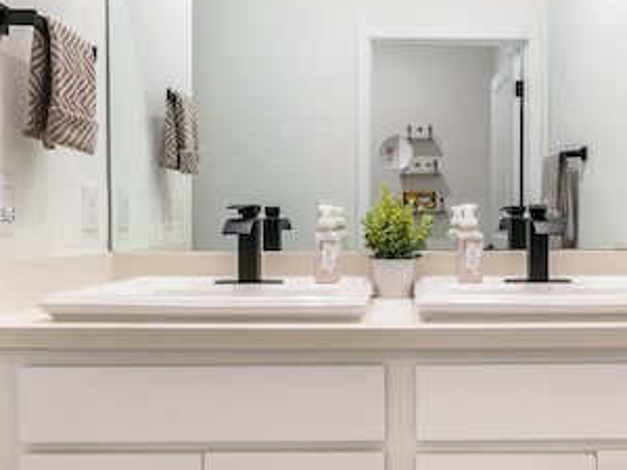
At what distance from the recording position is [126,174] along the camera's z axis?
1.80 meters

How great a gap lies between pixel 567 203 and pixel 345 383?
32.0 inches

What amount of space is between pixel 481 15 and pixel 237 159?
0.68 meters

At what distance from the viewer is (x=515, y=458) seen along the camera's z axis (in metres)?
1.12

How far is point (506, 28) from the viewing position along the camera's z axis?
1670 millimetres

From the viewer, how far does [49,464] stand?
122 cm

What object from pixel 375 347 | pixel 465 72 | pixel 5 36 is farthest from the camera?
pixel 465 72

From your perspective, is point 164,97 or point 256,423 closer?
point 256,423

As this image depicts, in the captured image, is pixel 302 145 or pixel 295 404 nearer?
pixel 295 404

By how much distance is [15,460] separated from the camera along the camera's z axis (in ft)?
4.05

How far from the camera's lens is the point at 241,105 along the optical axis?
1.77 meters

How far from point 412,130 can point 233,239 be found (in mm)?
506

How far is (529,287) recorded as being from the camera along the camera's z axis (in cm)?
146

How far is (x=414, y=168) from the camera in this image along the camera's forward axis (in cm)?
172

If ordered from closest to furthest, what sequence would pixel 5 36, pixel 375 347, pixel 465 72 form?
pixel 375 347 → pixel 5 36 → pixel 465 72

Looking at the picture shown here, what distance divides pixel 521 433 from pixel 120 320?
0.67 meters

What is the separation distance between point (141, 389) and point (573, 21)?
49.7 inches

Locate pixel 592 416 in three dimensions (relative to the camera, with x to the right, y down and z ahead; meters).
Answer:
(0.44, 0.29, 1.10)

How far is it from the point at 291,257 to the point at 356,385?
640 mm

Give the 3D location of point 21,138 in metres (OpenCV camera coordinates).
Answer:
(-0.53, -0.18, 1.41)

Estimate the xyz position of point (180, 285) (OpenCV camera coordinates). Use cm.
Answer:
(-27, 11, 158)

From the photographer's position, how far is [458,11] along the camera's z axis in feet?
5.52

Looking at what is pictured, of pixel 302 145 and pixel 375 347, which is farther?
pixel 302 145
